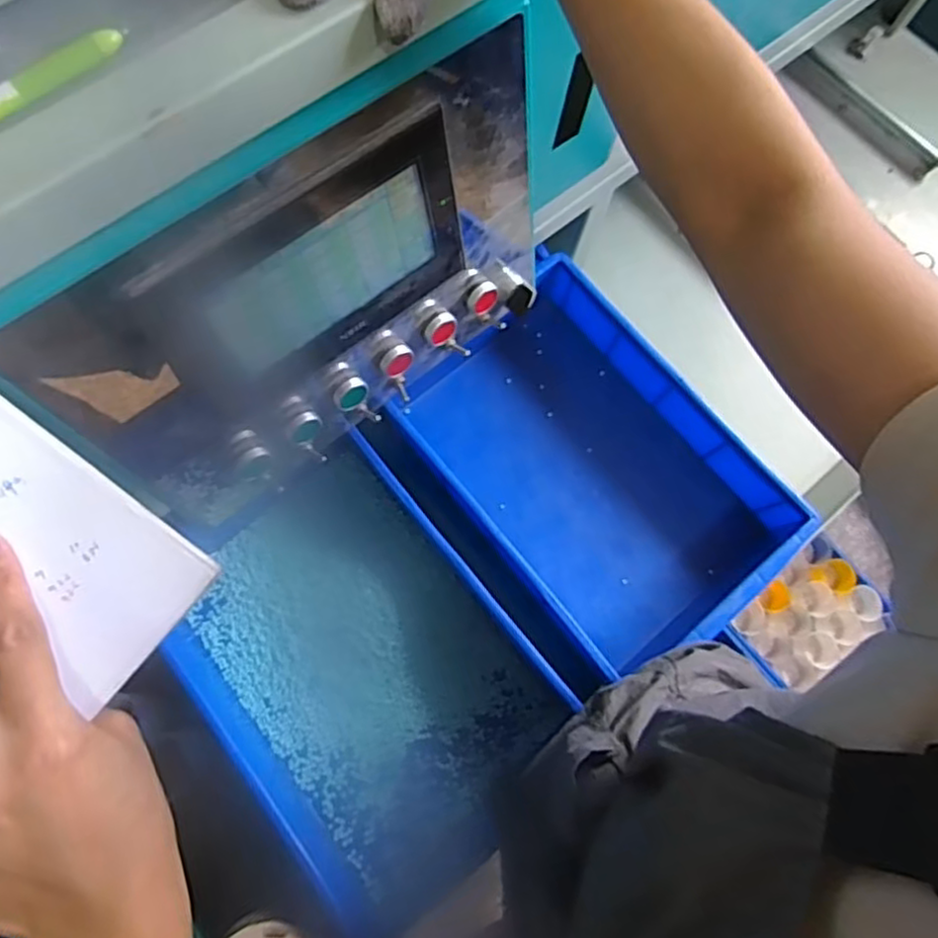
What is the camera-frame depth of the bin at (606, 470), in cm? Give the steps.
Edge pixels: (462, 361), (724, 631)
Actual size across the line of sight ≈ 41.8 cm
Apparent size = √((724 − 462)² + (631 − 361)²) = 376 px
Focal length ≈ 680 px
Depth = focal length × actual size ÷ apparent size = 680 × 41.8 ÷ 376 = 75.6 cm
